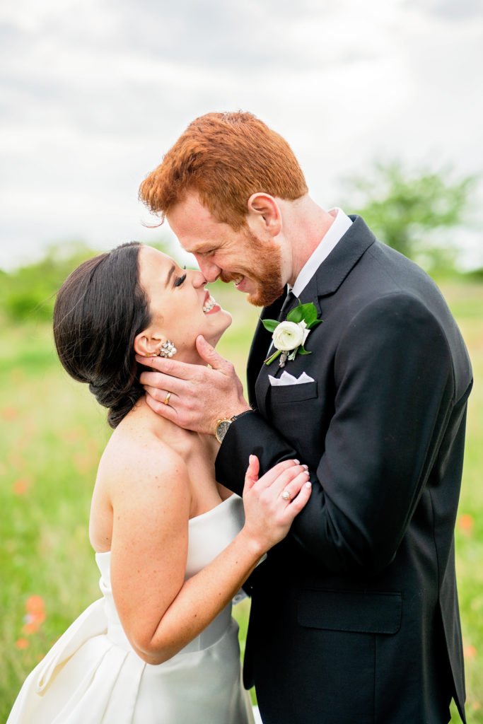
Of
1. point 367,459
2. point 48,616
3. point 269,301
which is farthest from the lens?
point 48,616

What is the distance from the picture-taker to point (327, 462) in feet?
7.20

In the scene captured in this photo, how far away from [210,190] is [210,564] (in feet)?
4.87

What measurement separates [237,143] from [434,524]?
5.54ft

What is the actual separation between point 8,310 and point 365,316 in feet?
77.2

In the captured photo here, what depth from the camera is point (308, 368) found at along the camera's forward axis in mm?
2406

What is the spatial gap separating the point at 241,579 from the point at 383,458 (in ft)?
2.56

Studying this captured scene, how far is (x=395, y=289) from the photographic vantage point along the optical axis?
7.05ft

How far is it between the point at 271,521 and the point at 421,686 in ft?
2.79

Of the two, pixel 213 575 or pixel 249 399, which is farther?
pixel 249 399

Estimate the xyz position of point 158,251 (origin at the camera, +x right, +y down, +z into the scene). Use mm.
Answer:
(-361, -483, 2791)

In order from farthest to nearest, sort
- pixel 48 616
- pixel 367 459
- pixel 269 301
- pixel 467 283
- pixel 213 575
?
pixel 467 283 → pixel 48 616 → pixel 269 301 → pixel 213 575 → pixel 367 459

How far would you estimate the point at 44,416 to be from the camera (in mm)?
10492

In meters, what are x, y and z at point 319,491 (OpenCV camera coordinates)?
(0.27, 0.46, 2.24)

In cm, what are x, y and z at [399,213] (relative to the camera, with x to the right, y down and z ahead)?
(909, -850, 3669)

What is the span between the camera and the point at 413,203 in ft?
121

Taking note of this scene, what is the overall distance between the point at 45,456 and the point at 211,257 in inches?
247

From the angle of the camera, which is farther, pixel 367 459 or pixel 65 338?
pixel 65 338

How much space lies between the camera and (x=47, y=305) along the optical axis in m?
2.94

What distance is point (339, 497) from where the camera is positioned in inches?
83.8

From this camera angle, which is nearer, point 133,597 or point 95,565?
point 133,597

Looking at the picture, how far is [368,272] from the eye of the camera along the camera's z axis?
2354 millimetres

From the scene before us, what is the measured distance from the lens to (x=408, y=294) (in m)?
2.11
